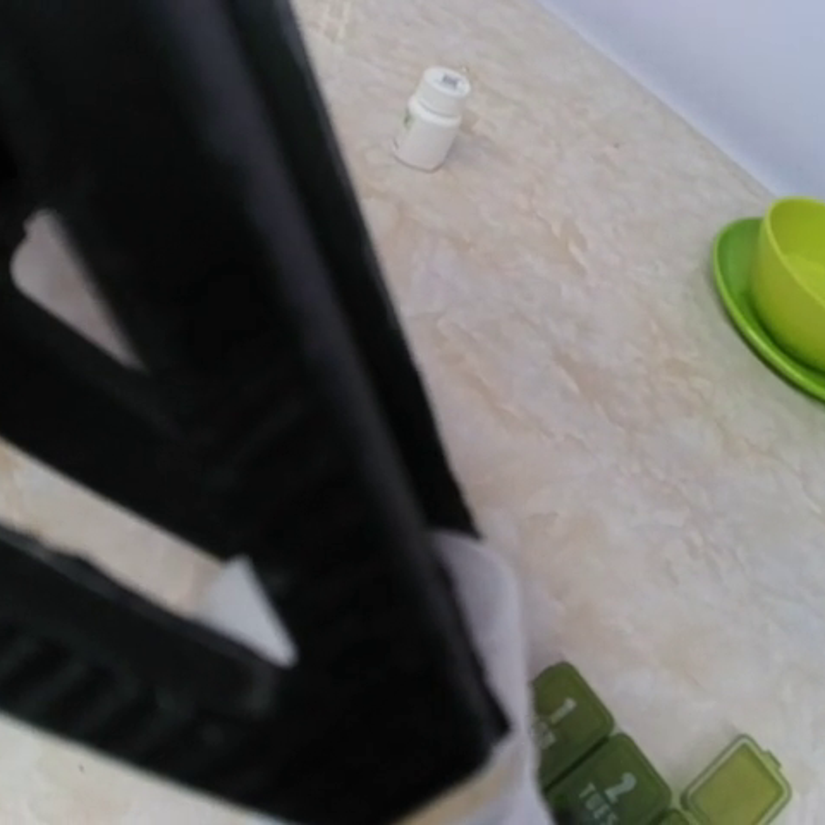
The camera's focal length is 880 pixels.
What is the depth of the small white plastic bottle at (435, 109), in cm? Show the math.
Physical size ≈ 5.6 cm
Endpoints: (415, 167), (450, 68)
Size in pixels = √((450 − 415)² + (167 − 68)²) = 105 px
Distance from the camera = focal length × physical size / size in pixels = 880 × 5.6 / 105 = 46.9 cm
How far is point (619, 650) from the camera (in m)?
0.313
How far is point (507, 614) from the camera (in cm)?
7.0
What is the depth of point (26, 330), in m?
0.095
